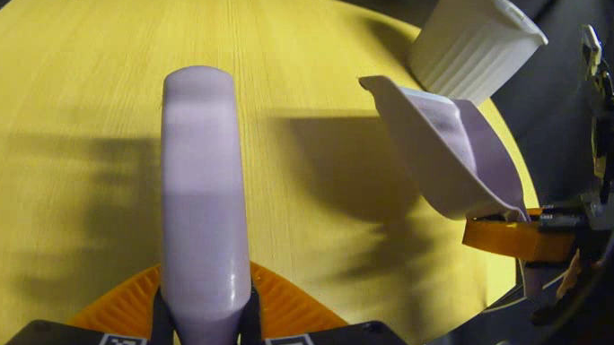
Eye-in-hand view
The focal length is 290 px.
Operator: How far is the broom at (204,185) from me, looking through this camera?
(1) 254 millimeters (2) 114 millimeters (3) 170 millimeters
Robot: 2
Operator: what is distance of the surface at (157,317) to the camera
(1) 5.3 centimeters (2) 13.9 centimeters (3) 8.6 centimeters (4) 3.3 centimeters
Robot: 3
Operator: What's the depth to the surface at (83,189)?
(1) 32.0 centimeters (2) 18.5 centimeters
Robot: 2
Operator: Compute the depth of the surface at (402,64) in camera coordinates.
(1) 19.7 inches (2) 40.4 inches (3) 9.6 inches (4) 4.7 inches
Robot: 1
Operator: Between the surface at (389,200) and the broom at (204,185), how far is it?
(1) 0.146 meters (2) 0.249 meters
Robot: 2
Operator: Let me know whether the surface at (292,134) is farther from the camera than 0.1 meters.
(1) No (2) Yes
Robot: 2
